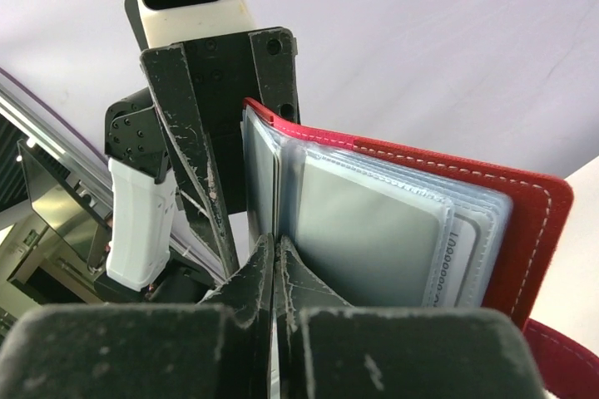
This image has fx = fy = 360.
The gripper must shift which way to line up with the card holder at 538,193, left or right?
It's right for the card holder at 538,193.
